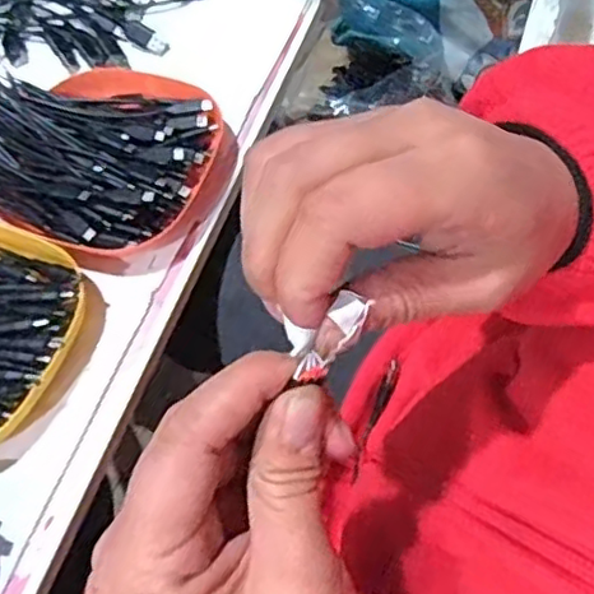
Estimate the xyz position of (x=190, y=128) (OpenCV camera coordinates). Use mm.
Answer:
(-70, -116, 506)

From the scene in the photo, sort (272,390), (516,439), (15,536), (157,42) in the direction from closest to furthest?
1. (272,390)
2. (516,439)
3. (15,536)
4. (157,42)

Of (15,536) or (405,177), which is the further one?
(15,536)

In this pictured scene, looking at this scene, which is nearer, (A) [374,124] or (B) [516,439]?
(A) [374,124]

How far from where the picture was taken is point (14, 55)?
0.59 metres

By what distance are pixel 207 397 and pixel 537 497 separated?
0.14 m

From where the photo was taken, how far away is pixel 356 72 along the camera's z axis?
0.96m

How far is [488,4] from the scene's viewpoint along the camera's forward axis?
0.90 m

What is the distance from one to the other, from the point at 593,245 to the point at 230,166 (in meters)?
0.31

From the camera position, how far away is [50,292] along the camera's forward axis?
18.67 inches

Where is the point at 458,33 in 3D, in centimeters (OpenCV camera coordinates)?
(22.5, -37.1, 96.6)

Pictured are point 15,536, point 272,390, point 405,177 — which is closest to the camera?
point 405,177

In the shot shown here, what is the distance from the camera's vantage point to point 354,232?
0.643 feet

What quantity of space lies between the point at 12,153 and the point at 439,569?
370 millimetres

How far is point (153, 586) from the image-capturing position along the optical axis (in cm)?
20.6

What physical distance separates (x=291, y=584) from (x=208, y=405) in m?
0.05

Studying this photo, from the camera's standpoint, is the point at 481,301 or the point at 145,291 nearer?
the point at 481,301

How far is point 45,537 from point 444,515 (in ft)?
0.77

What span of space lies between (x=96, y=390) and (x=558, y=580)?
30.8 cm

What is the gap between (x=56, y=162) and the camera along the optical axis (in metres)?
0.50

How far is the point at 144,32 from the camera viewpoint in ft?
1.88

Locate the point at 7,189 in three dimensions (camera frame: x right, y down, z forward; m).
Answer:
(-0.176, -0.071, 0.493)

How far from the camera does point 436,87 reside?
2.944ft
